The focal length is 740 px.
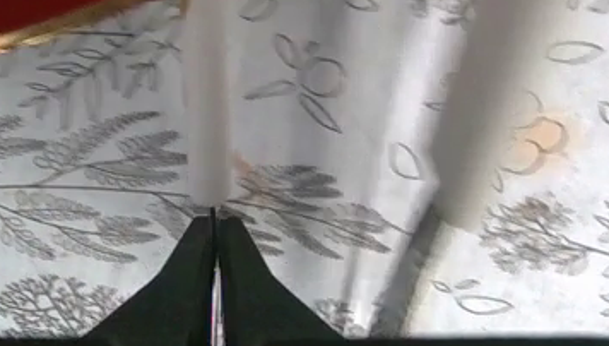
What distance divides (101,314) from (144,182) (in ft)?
0.12

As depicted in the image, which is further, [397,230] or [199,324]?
[397,230]

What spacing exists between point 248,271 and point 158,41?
5.0 cm

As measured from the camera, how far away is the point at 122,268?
0.525ft

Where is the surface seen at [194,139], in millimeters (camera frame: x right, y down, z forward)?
(-22, -7, 144)

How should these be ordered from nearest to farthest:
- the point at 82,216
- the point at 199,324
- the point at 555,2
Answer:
the point at 199,324 < the point at 555,2 < the point at 82,216

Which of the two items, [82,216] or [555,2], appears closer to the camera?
[555,2]

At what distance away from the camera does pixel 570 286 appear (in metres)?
0.16

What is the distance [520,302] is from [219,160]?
0.234 feet

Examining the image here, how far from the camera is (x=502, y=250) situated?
15.7 centimetres

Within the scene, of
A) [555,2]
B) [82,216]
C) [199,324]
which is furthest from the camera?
[82,216]

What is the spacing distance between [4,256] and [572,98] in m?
0.12

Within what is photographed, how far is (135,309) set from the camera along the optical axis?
0.312ft

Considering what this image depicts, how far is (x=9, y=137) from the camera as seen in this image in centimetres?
14.5

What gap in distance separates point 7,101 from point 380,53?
74 millimetres

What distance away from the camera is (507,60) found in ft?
0.45

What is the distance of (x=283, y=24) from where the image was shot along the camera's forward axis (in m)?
0.13

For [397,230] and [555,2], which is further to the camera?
[397,230]

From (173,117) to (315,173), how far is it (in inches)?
1.20

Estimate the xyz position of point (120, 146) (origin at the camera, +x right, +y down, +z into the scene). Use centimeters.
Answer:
(-3.7, -0.5, 14.6)

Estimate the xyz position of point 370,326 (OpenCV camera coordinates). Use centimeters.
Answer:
(1.4, 3.4, 16.7)

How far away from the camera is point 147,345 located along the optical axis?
82 mm

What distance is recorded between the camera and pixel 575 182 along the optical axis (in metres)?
0.15
